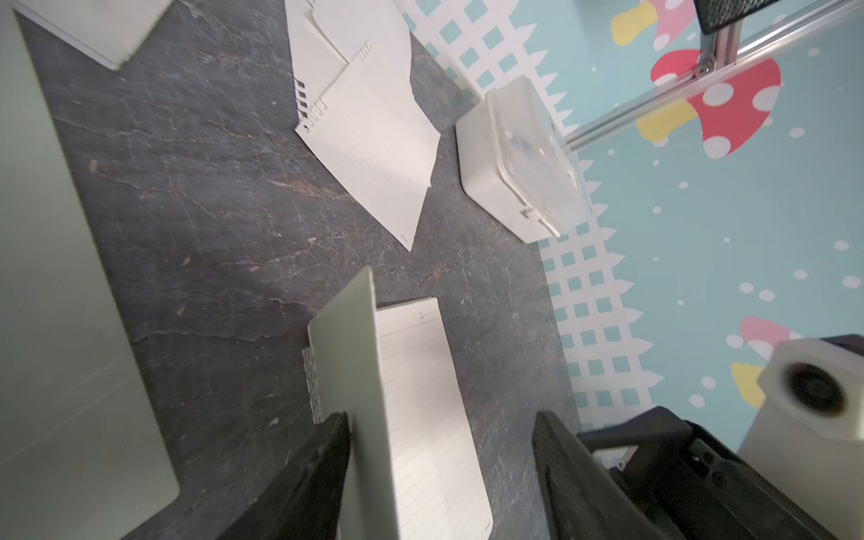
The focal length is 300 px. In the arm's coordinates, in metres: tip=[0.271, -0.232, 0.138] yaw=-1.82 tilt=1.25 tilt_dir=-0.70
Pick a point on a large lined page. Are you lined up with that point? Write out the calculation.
Large lined page: pixel (442, 501)
Spot straight below the gripper: (249, 445)
Gap right in the picture ≈ 0.171 m
Gap up in the picture ≈ -0.034 m
Picture right, in the arm's axes = (cos(yaw), sin(yaw)) = (cos(-1.82), sin(-1.82)) = (-0.247, -0.969)
Picture up, in the arm's axes = (-sin(yaw), cos(yaw)) = (0.969, -0.247)
Move = gap right × picture right + gap up × picture up = 0.171 × (-0.247, -0.969) + (-0.034) × (0.969, -0.247) = (-0.075, -0.157) m
New position = tip + move = (0.271, -0.232) + (-0.075, -0.157) = (0.196, -0.389) m
Distance to move = √((-0.075)² + (-0.157)²) = 0.174 m
Lined up (within 0.02 m)? 0.174 ≥ 0.02, so no
